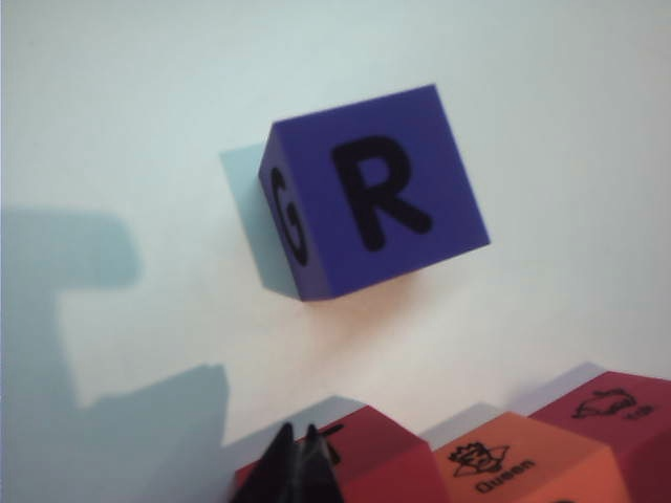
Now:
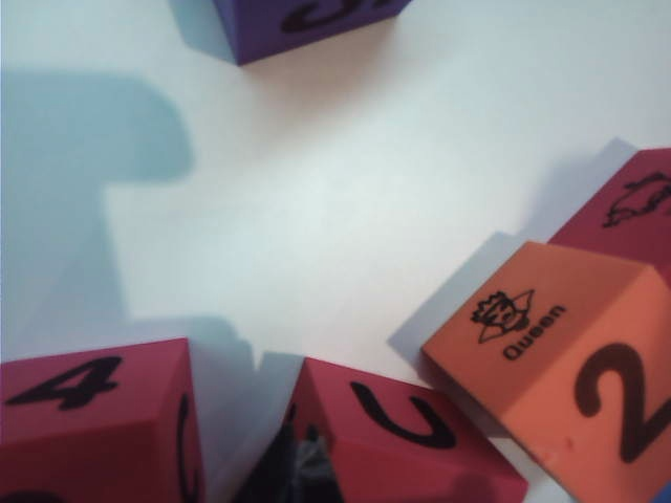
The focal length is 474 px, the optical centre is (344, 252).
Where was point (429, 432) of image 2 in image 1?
out of view
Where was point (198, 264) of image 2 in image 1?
hidden
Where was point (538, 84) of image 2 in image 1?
[518, 309]
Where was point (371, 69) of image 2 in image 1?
[397, 301]
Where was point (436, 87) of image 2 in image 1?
[444, 313]
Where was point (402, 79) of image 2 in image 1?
[419, 307]
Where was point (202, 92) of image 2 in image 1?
[273, 321]
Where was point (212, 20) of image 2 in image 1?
[284, 269]
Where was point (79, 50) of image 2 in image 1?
[186, 292]
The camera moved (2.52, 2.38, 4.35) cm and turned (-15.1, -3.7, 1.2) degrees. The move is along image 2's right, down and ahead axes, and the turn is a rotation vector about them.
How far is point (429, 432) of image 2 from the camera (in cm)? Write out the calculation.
In image 1: out of view, so can't triangulate
Estimated depth ≈ 12.3 cm
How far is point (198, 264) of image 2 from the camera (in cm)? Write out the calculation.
In image 1: hidden, so can't triangulate
Estimated depth ≈ 14.0 cm
